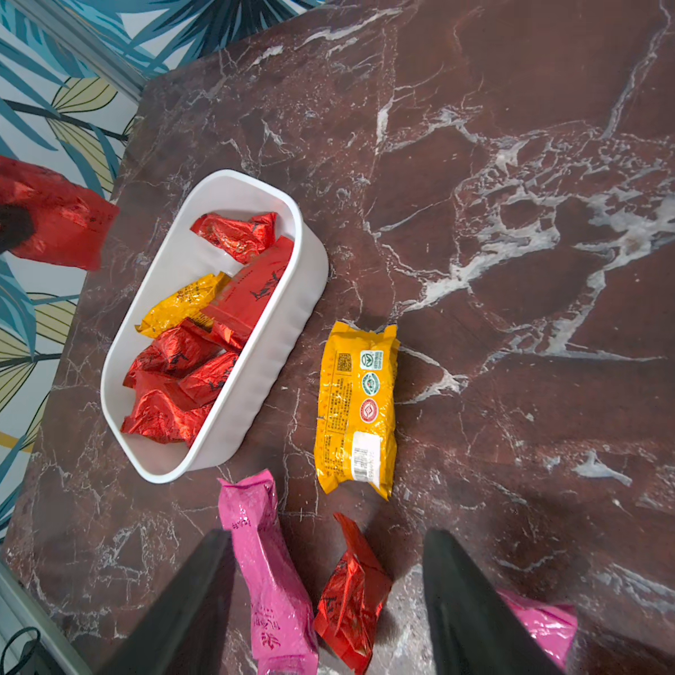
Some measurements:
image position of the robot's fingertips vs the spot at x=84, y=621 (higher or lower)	higher
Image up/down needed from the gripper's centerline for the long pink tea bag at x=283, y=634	down
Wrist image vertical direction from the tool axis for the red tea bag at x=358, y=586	down
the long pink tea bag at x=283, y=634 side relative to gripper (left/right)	left
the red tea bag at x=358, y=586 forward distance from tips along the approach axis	8.0 centimeters
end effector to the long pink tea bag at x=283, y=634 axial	8.1 centimeters
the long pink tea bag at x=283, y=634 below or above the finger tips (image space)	below
